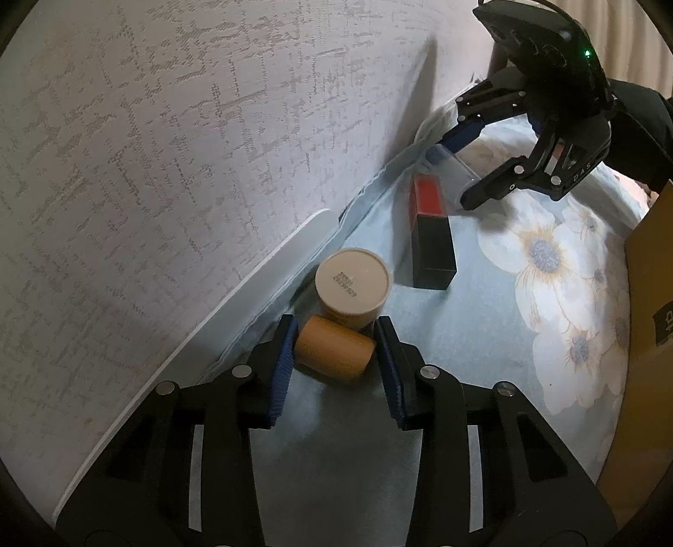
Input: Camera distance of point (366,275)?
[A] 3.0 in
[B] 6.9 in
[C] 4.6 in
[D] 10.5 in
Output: [C] 4.6 in
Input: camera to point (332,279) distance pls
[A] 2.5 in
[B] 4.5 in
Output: [B] 4.5 in
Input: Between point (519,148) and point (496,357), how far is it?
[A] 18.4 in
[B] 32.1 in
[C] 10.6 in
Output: [C] 10.6 in
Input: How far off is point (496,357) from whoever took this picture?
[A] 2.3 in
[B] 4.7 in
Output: [B] 4.7 in
